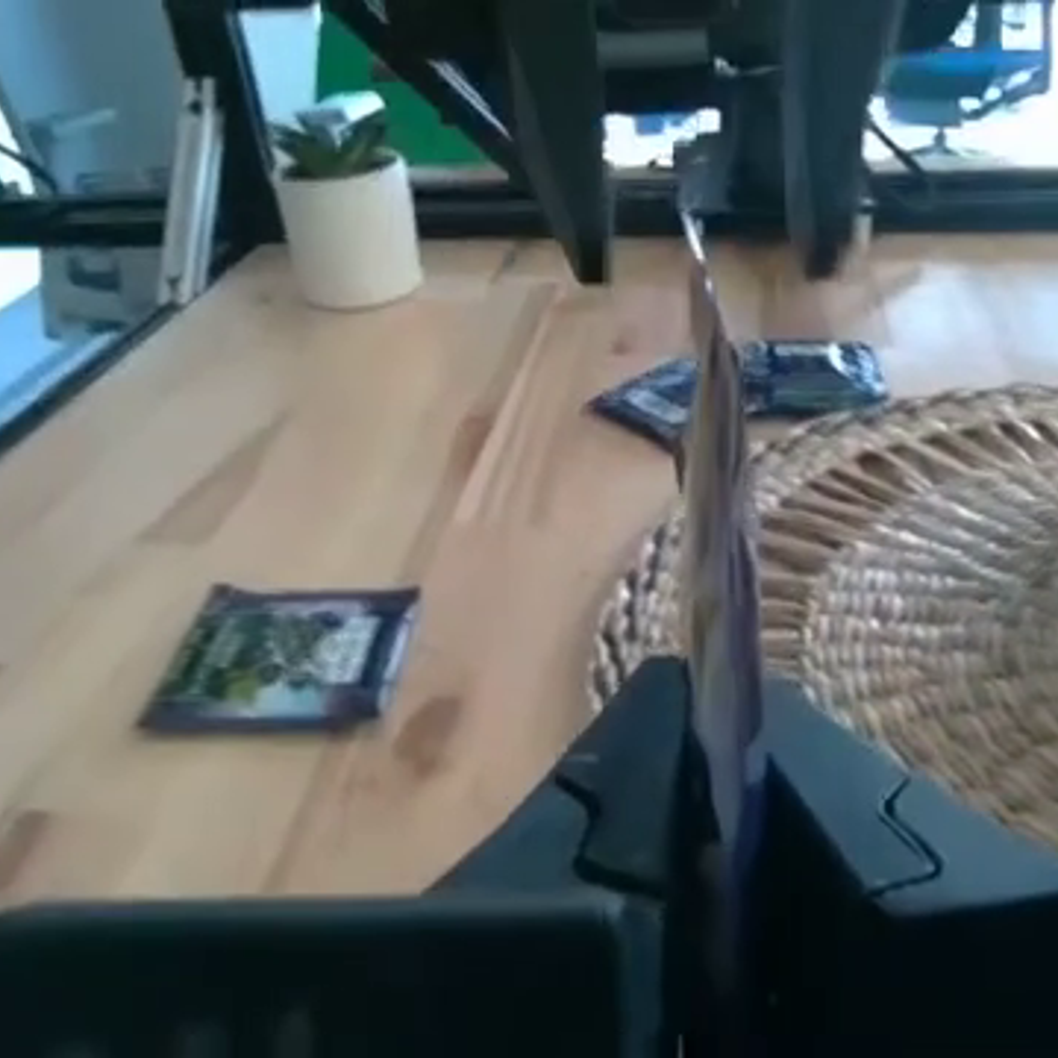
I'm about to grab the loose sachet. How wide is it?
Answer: 3.1 in
